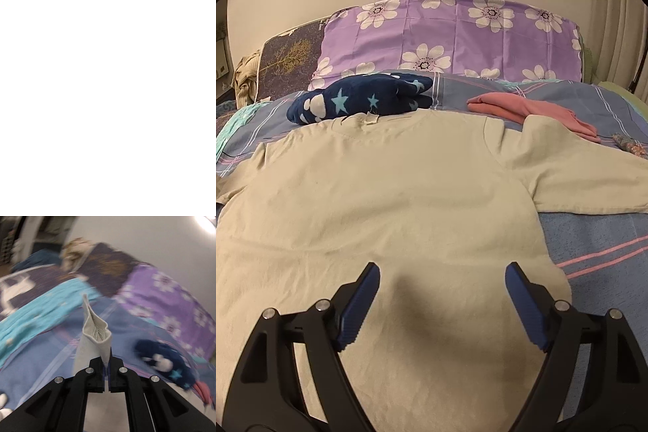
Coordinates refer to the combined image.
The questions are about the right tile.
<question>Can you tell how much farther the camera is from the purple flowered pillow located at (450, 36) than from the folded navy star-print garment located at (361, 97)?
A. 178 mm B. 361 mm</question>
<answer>B</answer>
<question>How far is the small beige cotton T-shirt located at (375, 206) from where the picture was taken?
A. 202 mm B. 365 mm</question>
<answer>A</answer>
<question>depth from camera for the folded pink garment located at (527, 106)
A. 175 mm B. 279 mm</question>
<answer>B</answer>
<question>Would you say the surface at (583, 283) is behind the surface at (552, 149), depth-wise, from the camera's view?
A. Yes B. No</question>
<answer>B</answer>
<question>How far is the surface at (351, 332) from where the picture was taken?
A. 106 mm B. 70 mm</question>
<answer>B</answer>
